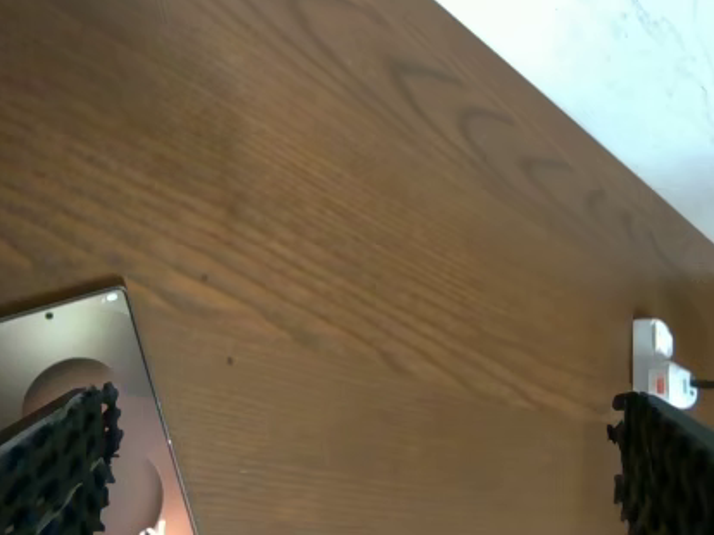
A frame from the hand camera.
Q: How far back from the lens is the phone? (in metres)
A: 0.276 metres
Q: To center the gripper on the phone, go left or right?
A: Left
